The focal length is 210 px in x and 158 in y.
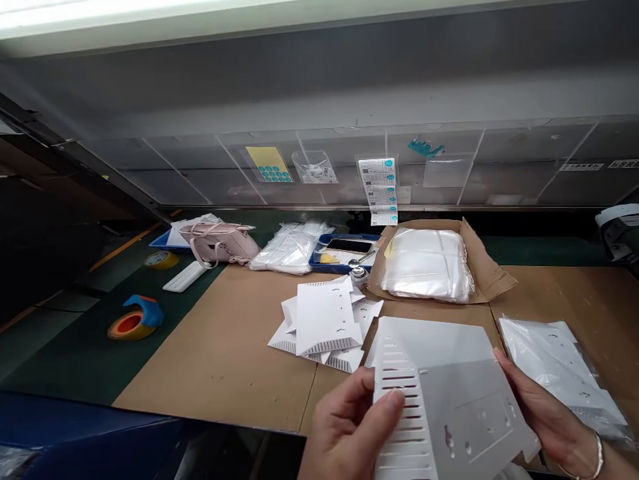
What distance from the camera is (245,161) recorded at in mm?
682

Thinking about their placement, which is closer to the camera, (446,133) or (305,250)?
(446,133)

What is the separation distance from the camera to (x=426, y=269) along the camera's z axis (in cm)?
56.6

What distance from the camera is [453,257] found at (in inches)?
22.56

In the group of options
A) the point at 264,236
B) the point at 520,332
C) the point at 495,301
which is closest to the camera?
the point at 520,332

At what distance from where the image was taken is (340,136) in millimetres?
520

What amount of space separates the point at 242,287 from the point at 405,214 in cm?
73.3

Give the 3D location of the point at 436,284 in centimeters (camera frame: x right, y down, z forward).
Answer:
(31.5, 16.3, 51.9)

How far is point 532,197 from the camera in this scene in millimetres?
484

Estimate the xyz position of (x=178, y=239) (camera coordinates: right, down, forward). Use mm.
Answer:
(-573, -5, 1070)

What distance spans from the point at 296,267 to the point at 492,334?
0.620 m

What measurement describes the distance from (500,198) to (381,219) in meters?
0.378

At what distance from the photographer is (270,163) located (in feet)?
2.161

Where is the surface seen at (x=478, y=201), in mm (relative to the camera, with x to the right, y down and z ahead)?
(488, -159, 563)

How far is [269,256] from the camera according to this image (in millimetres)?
832

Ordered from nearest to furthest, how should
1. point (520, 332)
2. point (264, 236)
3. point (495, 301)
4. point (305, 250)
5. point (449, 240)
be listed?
1. point (520, 332)
2. point (495, 301)
3. point (449, 240)
4. point (305, 250)
5. point (264, 236)

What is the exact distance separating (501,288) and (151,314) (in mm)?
1032

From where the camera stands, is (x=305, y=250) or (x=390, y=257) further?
(x=305, y=250)

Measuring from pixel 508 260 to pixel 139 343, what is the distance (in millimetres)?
1203

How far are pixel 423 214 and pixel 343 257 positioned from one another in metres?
0.474

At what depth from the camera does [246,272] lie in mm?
857

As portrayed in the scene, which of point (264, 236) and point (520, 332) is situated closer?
point (520, 332)

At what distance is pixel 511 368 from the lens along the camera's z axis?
0.210m
